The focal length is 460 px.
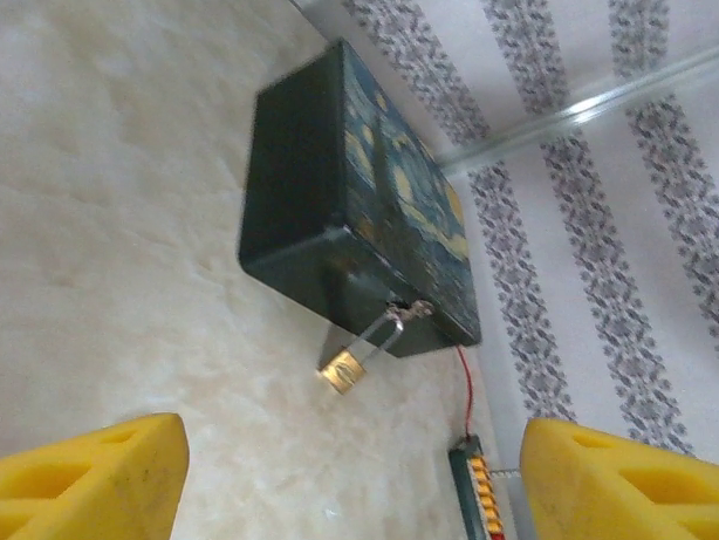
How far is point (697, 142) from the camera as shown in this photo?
691mm

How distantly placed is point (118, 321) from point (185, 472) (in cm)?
14.7

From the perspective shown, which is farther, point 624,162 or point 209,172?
point 624,162

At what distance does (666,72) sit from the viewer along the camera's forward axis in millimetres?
714

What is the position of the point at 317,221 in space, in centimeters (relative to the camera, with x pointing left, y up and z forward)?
(2.5, 2.8, 27.2)

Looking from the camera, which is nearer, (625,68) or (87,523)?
(87,523)

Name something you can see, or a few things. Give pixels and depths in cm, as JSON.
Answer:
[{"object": "padlock", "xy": [344, 368], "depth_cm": 34.0}, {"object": "small connector board", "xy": [478, 501], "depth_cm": 50.0}]

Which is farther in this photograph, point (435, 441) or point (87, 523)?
point (435, 441)

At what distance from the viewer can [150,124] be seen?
269 millimetres

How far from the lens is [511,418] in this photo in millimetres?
745

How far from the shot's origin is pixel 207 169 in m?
0.302

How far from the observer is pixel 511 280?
791 millimetres

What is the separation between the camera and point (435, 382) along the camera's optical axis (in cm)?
53.8

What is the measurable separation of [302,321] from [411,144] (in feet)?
0.626

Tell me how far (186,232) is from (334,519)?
21.5 centimetres

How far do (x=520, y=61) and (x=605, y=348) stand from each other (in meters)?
0.444

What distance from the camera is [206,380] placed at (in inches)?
9.94

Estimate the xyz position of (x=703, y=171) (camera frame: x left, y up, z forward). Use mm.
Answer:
(-505, 144, 680)
